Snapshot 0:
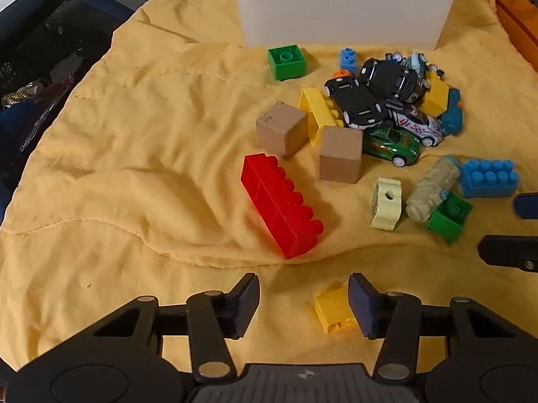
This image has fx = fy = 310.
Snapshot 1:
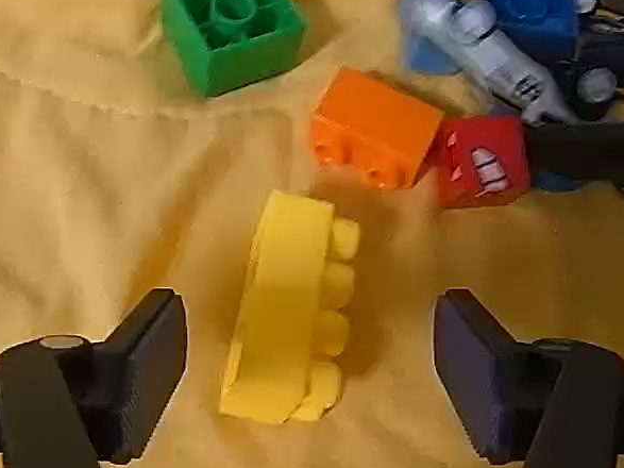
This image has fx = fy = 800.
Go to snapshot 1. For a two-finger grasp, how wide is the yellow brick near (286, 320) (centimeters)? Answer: roughly 2.6 centimetres
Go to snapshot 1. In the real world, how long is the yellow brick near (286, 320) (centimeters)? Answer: roughly 5.4 centimetres
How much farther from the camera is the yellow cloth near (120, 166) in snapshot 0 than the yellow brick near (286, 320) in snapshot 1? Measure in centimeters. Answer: 6.8 centimetres
